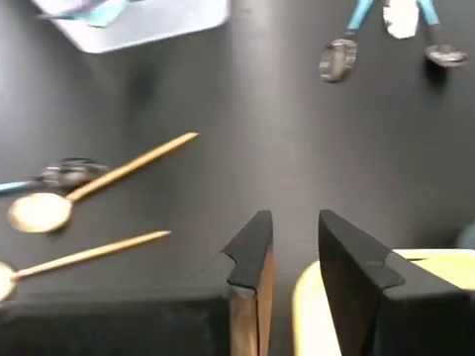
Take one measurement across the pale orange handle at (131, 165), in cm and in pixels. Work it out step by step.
Actual size ≈ 13.8 cm
Edges: (67, 199), (196, 132)
Apparent size = √((196 − 67)² + (199 − 132)²) = 145 px
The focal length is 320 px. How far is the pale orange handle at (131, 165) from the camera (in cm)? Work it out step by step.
Depth = focal length × actual size / apparent size = 320 × 13.8 / 145 = 30.5 cm
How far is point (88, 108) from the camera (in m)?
0.344
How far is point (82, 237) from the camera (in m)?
0.292
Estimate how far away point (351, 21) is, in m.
0.388
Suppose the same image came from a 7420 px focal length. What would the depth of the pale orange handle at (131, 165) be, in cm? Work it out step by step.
Depth = focal length × actual size / apparent size = 7420 × 13.8 / 145 = 706.2 cm
